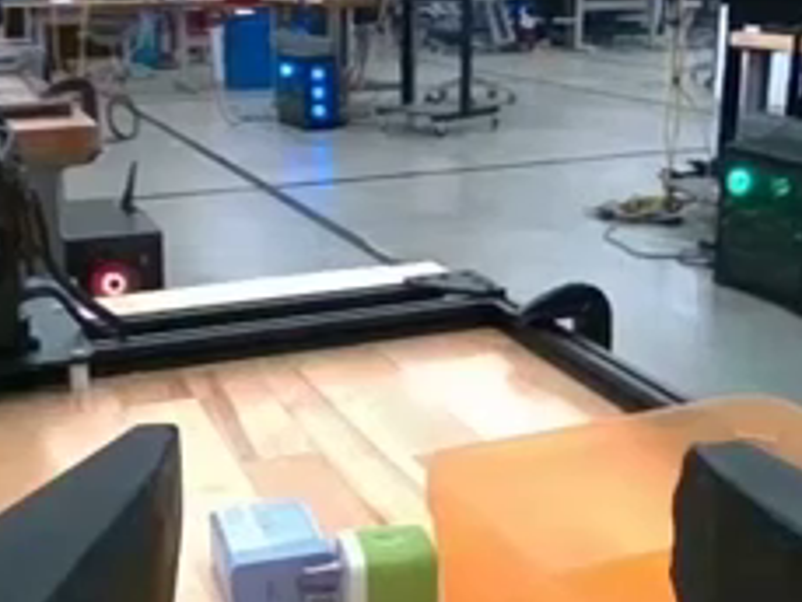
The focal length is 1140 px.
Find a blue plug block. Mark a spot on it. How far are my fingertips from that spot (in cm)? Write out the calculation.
Where the fingertips would meet: at (438, 472), depth ≈ 10.9 cm
Blue plug block: at (274, 551), depth ≈ 48.4 cm
Forward = object depth − fingertip depth = 48.4 − 10.9 = 37.5 cm
Right of the fingertips ≈ -3.3 cm
Down from the fingertips ≈ 9.7 cm
Straight-line distance = √(forward² + right² + down²) = √(37.5² + (-3.3)² + 9.7²) = 38.9 cm
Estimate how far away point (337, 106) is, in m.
6.22
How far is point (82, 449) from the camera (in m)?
0.65
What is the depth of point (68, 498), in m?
0.09
